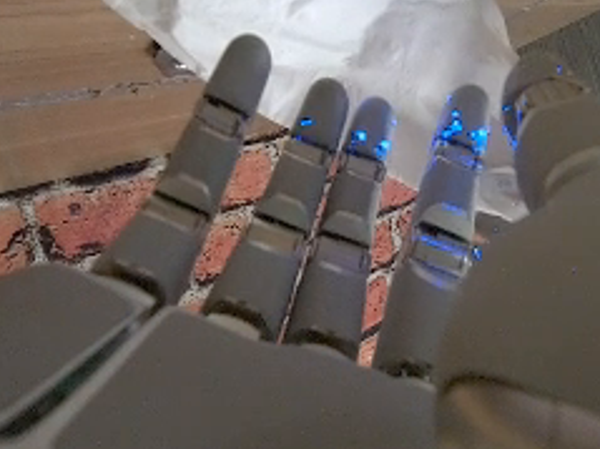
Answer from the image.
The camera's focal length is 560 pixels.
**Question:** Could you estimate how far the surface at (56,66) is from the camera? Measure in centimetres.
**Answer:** 28.6

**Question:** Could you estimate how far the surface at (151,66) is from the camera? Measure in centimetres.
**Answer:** 32.9

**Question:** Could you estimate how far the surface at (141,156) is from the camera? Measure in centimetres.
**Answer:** 61.0

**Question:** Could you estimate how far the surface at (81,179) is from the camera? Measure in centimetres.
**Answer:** 60.1

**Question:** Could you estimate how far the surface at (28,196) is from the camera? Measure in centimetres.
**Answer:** 57.2

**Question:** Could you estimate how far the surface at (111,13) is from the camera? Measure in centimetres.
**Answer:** 24.4

